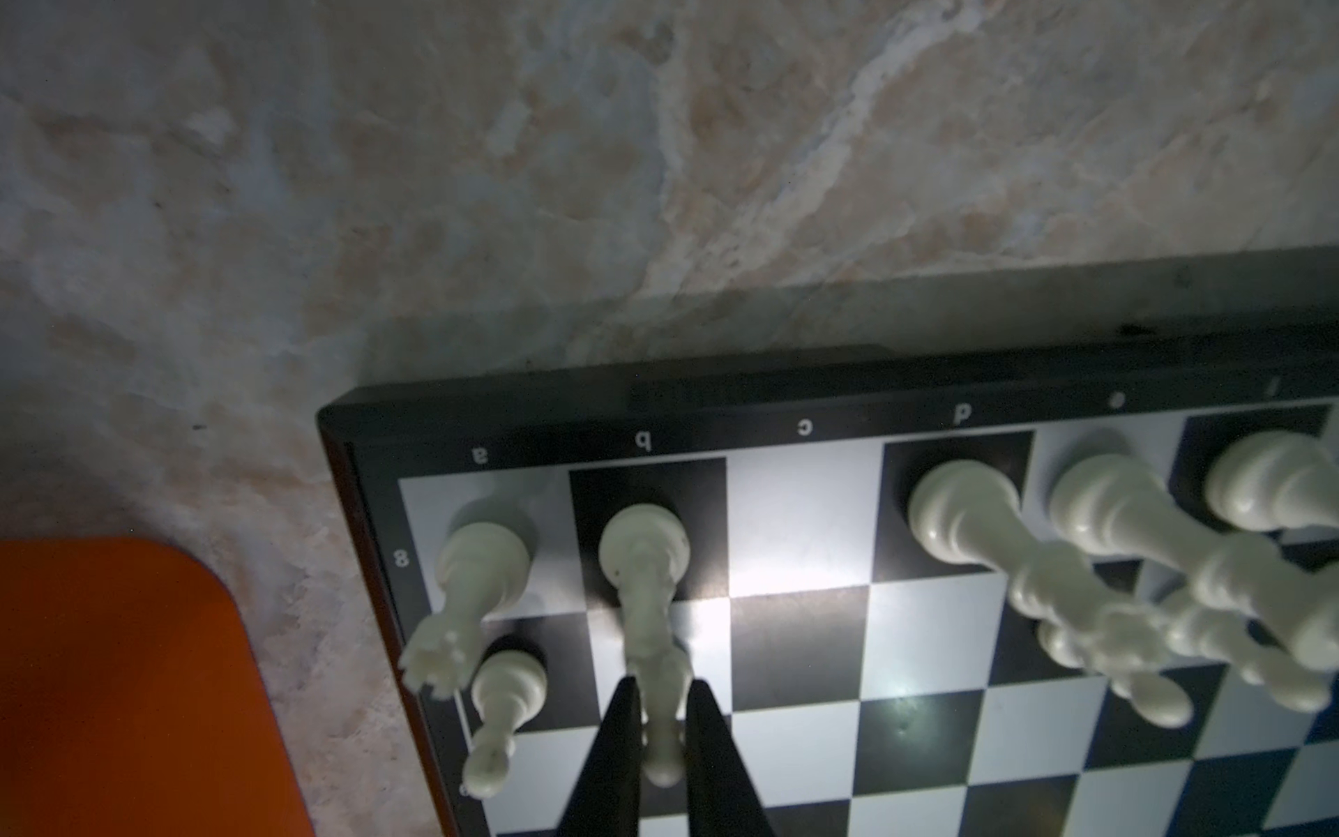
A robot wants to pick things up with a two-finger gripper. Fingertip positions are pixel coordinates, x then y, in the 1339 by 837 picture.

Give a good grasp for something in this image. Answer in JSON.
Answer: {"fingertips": [[365, 573], [589, 591]]}

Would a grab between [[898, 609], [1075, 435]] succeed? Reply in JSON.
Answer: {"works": true}

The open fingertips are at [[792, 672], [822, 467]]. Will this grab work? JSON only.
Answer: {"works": false, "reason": "misses"}

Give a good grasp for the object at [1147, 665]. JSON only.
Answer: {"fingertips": [[878, 642], [1097, 389]]}

